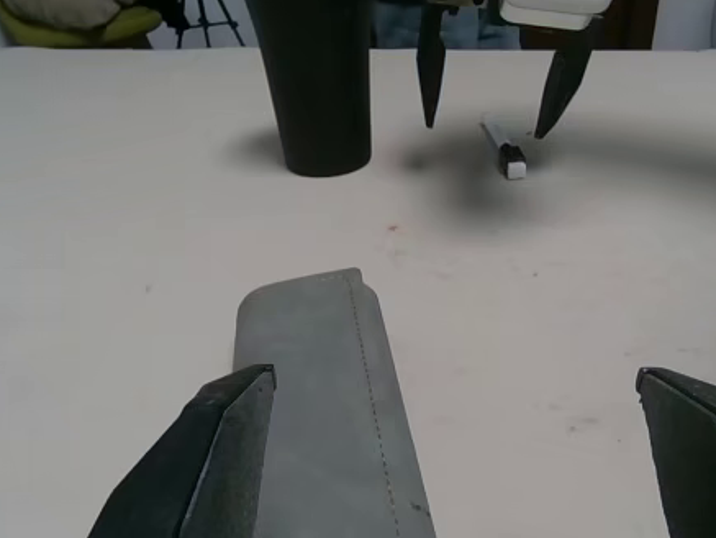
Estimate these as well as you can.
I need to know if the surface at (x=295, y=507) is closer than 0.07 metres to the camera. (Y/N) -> N
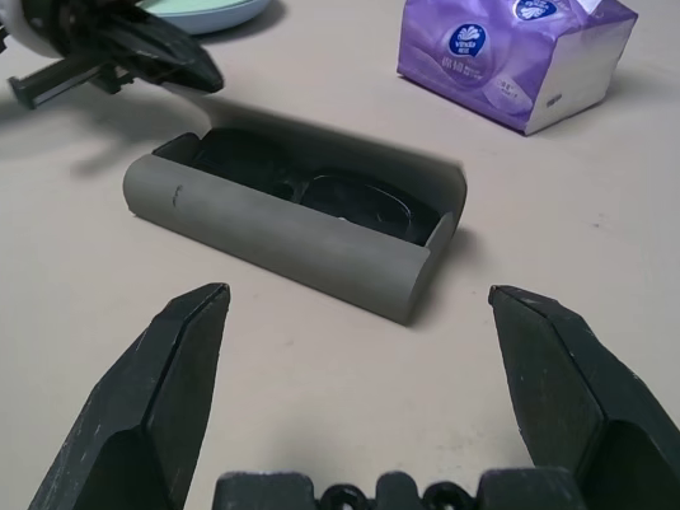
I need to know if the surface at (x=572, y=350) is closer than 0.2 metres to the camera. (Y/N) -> Y
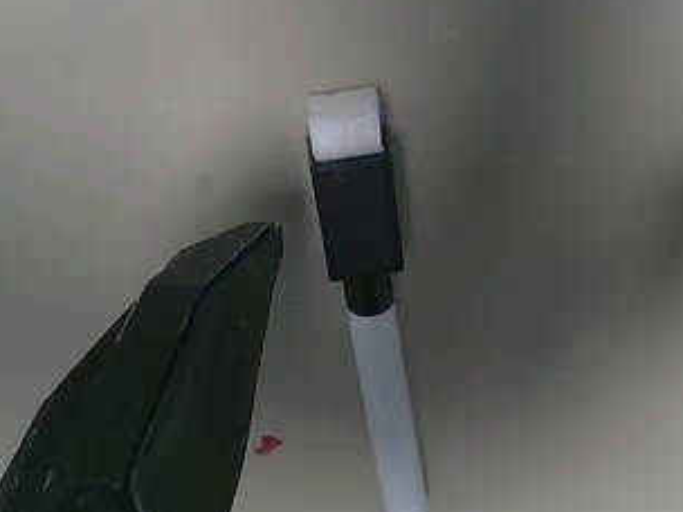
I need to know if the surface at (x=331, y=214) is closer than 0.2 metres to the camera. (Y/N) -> Y
